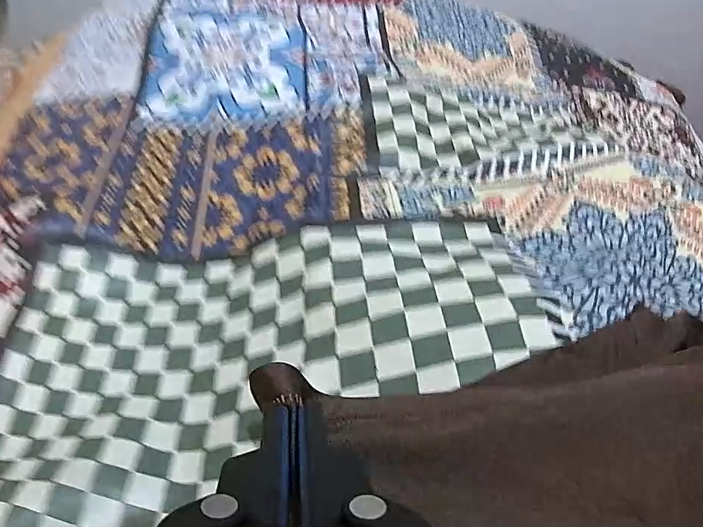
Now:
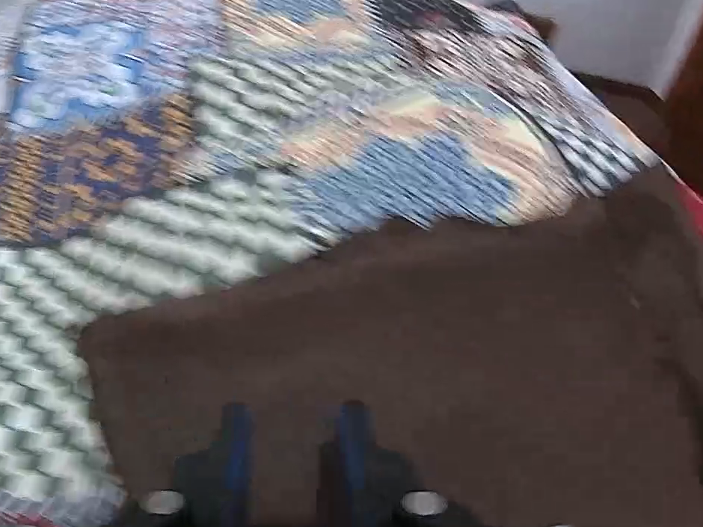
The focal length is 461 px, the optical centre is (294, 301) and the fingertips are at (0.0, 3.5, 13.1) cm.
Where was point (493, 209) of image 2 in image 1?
out of view
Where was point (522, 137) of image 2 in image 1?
out of view
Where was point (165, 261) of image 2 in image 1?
[349, 311]
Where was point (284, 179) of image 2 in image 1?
[494, 237]
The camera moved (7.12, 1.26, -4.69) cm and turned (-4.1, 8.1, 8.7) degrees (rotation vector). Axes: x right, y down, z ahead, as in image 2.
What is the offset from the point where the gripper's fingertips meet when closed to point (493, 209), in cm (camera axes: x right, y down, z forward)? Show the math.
Same point in image 1: out of view, so can't triangulate
Depth ≈ 24.2 cm
Right of the camera ≈ 11.4 cm
Down from the camera ≈ -5.3 cm
Offset = (right, down, depth) − fingertips = (11.4, -5.3, 24.2) − (0.0, 3.5, 13.1) = (11.4, -8.8, 11.1) cm
Between the fingers? no
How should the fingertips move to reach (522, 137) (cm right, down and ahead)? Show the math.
Same point in image 1: out of view, so can't triangulate
Depth ≈ 26.7 cm
Right of the camera ≈ 15.3 cm
Down from the camera ≈ -11.0 cm
Offset = (right, down, depth) − fingertips = (15.3, -11.0, 26.7) − (0.0, 3.5, 13.1) = (15.3, -14.5, 13.6) cm
Between the fingers? no
